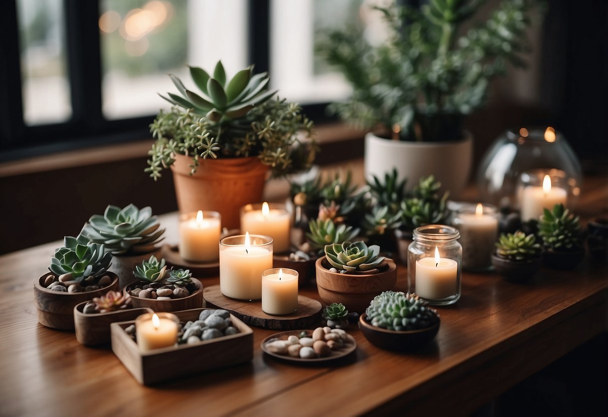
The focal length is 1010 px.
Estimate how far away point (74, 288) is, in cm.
134.0
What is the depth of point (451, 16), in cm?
198.3
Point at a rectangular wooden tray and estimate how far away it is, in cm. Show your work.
Location: (182, 353)
Edge pixels: (116, 356), (252, 346)
Apparent size = √((252 - 116)² + (356 - 346)²) = 136 px
True size ≈ 16.6 cm
Depth = focal length × true size / apparent size = 1010 × 16.6 / 136 = 123.3 cm
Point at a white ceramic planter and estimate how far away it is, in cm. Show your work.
Location: (422, 160)
Edge pixels: (365, 154), (470, 165)
Apparent size = √((470 - 365)² + (165 - 154)²) = 106 px
True size ≈ 19.8 cm
Depth = focal length × true size / apparent size = 1010 × 19.8 / 106 = 188.7 cm
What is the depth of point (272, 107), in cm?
163.0
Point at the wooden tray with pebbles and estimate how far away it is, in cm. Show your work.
Location: (310, 345)
Edge pixels: (261, 346), (356, 344)
Apparent size = √((356 - 261)² + (346 - 344)²) = 95 px
True size ≈ 12.1 cm
Depth = focal length × true size / apparent size = 1010 × 12.1 / 95 = 128.6 cm
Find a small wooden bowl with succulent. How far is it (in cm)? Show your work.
Location: (73, 280)
Edge pixels: (40, 323), (100, 244)
Apparent size = √((100 - 40)² + (323 - 244)²) = 99 px
True size ≈ 13.4 cm
Depth = focal length × true size / apparent size = 1010 × 13.4 / 99 = 136.7 cm
